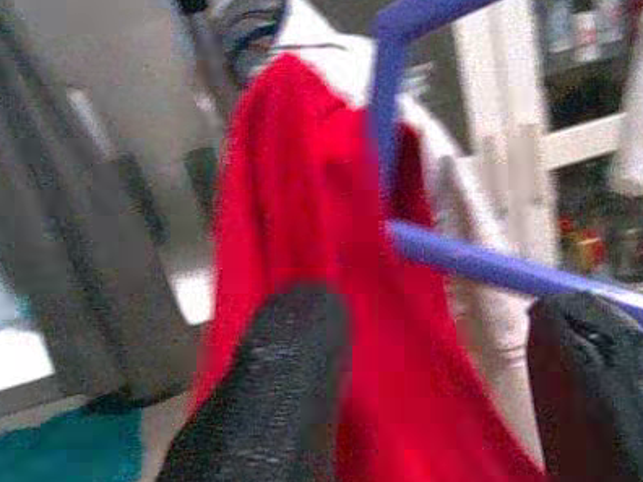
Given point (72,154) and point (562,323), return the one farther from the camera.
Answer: point (72,154)
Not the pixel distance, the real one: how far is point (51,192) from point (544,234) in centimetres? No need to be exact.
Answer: 86 centimeters
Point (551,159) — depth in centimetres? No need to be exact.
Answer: 105 centimeters
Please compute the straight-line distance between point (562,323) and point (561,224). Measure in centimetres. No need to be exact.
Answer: 113 centimeters
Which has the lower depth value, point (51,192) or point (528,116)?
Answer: point (528,116)
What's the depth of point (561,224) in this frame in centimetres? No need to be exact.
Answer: 114 centimeters
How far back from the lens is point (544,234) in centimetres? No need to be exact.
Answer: 108 centimeters
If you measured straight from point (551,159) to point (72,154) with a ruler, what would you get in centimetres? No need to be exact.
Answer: 82 centimeters
